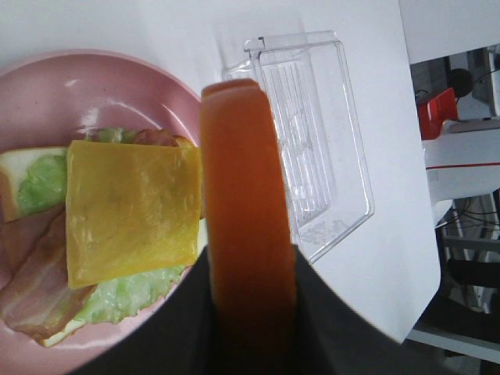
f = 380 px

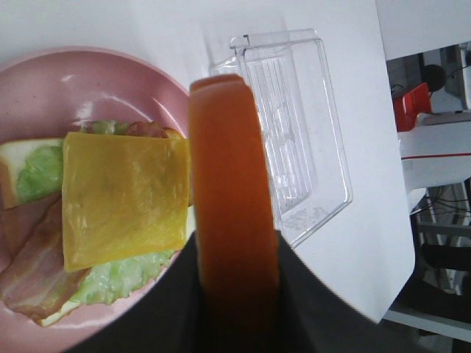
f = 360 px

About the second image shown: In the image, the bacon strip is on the left.
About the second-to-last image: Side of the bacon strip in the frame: left.
